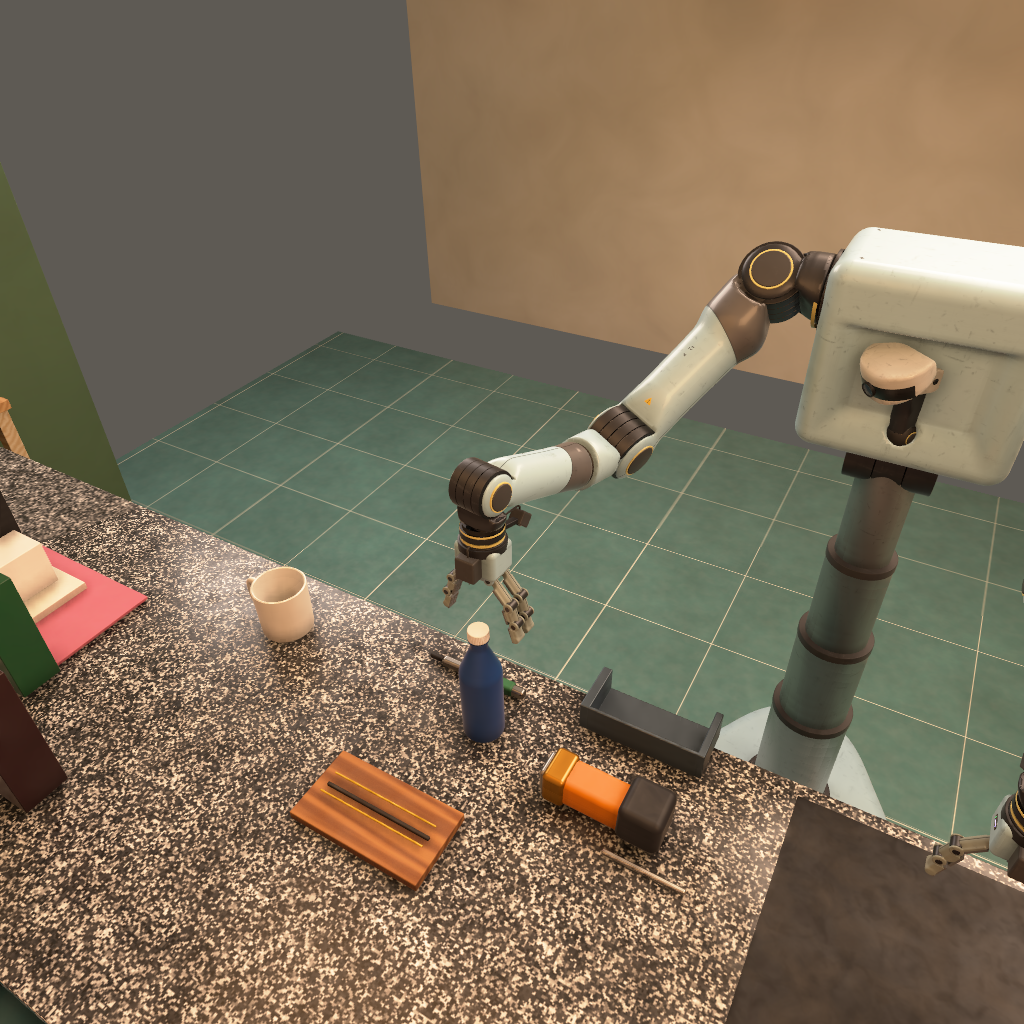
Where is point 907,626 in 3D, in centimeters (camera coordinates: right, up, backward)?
(132.6, -38.4, -263.9)

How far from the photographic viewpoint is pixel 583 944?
0.984 metres

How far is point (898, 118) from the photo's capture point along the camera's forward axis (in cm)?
319.0

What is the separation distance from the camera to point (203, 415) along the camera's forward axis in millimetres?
3853

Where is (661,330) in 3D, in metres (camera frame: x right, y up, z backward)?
(0.803, 0.974, -4.226)

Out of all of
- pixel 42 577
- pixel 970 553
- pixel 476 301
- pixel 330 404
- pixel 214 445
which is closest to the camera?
pixel 42 577

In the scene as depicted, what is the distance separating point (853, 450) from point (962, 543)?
211.1cm

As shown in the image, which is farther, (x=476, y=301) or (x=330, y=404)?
(x=476, y=301)

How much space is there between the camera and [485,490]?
39.20 inches

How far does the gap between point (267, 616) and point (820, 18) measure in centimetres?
324.4

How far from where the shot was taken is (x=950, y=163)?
3.183 meters

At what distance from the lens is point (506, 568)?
109.5 cm

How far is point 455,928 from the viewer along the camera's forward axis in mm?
1003

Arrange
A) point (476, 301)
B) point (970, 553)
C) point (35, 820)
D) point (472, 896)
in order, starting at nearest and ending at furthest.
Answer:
point (472, 896) → point (35, 820) → point (970, 553) → point (476, 301)

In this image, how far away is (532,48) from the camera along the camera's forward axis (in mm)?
3770

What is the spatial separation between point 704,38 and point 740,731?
294.8 cm

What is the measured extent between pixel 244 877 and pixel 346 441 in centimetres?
273.3

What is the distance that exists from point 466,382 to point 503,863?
126.88 inches

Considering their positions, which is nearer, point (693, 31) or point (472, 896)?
point (472, 896)

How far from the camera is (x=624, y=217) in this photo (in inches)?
157.14

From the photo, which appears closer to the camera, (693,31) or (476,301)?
(693,31)

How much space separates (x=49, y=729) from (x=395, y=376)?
3.071 meters

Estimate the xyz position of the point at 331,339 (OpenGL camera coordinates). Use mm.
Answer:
(-1036, 990, -4519)
